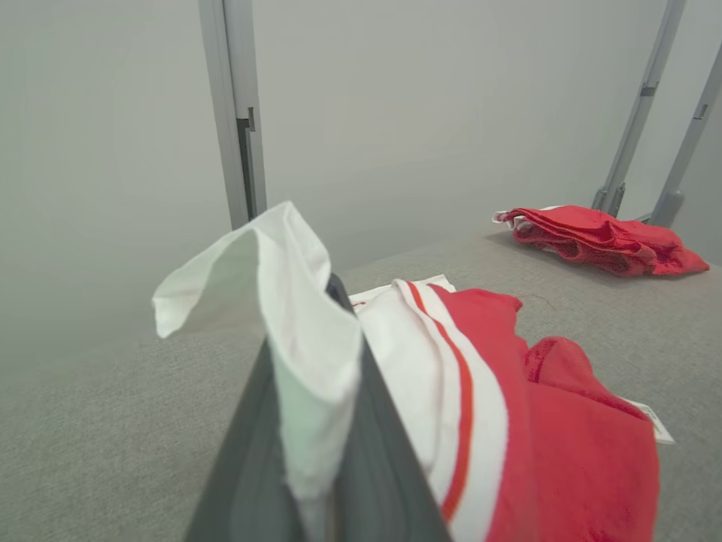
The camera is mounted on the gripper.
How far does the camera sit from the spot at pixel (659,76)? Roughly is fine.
1.02m.
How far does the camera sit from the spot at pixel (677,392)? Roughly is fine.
0.28m.
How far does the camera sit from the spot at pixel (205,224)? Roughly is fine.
0.55m.
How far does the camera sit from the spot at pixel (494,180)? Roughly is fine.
0.87m.
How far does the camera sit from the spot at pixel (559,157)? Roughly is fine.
0.96m.
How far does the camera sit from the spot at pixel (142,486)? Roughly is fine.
0.19m.
